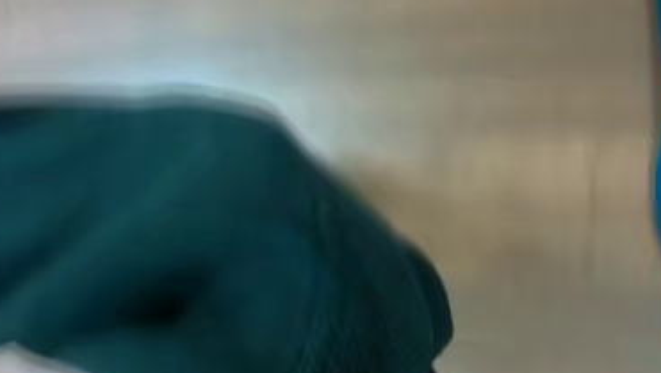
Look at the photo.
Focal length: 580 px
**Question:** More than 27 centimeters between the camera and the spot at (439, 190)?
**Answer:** yes

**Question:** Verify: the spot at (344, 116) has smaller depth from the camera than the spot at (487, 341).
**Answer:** no

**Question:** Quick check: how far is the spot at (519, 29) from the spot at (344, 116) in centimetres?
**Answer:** ~14.6 centimeters

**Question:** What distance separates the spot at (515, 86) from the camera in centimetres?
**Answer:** ~40.0 centimeters

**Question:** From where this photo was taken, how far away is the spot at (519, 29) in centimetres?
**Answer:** ~40.6 centimeters

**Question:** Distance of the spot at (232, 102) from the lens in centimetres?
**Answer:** ~49.1 centimeters

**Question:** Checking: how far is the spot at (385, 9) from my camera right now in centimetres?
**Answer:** ~45.1 centimeters

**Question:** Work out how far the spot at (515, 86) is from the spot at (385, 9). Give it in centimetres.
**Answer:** ~12.3 centimeters

